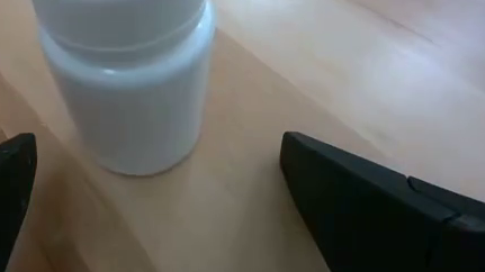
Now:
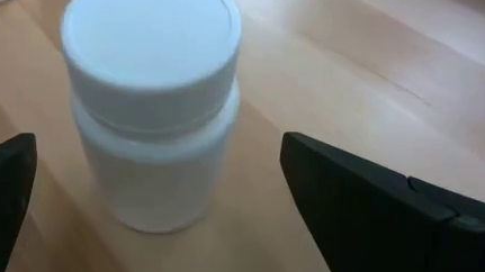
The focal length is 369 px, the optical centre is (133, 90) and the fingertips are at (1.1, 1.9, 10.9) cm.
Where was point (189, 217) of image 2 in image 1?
[175, 157]
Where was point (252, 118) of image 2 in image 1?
[246, 61]
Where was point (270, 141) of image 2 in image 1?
[265, 82]
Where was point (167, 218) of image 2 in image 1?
[152, 159]
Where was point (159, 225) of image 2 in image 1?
[146, 168]
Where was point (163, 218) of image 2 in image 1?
[148, 160]
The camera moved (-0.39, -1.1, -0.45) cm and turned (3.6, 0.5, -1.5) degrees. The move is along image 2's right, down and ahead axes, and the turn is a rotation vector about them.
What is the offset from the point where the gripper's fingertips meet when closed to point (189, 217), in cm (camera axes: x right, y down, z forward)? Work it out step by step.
Same point in image 1: (175, 157)
Lens distortion: small
With the camera's turn undone = (175, 157) rotated by (-3.6, -0.5, 1.5) degrees = (170, 182)
Shift in y = 182 - 217 = -35 px
Pixels from centre = 182 - 90 = 92 px
Depth = (focal length * move down - pixels from centre * move ahead) / shift = (369 * (-1.1) - 92 * (-0.45)) / (-35) = (-405.9 - (-41.4)) / (-35) = -364.5 / (-35) = 10.4 cm
Right of the camera = (x - centre x) * depth / focal length = (189 - 133) * 10.4 / 369 = 1.6 cm
Down from the camera = (y - centre y) * depth / focal length = (217 - 90) * 10.4 / 369 = 3.6 cm
From the fingertips = (right, down, depth) - fingertips = (1.6, 3.6, 10.4) - (1.1, 1.9, 10.9) = (0.5, 1.7, -0.5) cm
Is that point where the fingertips would close? maybe
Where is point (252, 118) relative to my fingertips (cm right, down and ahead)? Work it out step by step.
Same point in image 1: (246, 61)
Lens distortion: small
With the camera's turn undone = (246, 61) rotated by (-3.6, -0.5, 1.5) degrees = (243, 87)
Shift in y = 87 - 118 = -31 px
Pixels from centre = 87 - 90 = -3 px
Depth = (focal length * move down - pixels from centre * move ahead) / shift = (369 * (-1.1) - (-3) * (-0.45)) / (-31) = (-405.9 - 1.35) / (-31) = -407.25 / (-31) = 13.1 cm
Right of the camera = (x - centre x) * depth / focal length = (252 - 133) * 13.1 / 369 = 4.2 cm
Down from the camera = (y - centre y) * depth / focal length = (118 - 90) * 13.1 / 369 = 1.0 cm
From the fingertips = (right, down, depth) - fingertips = (4.2, 1.0, 13.1) - (1.1, 1.9, 10.9) = (3.1, -0.9, 2.2) cm
Is that point where the fingertips would close? no
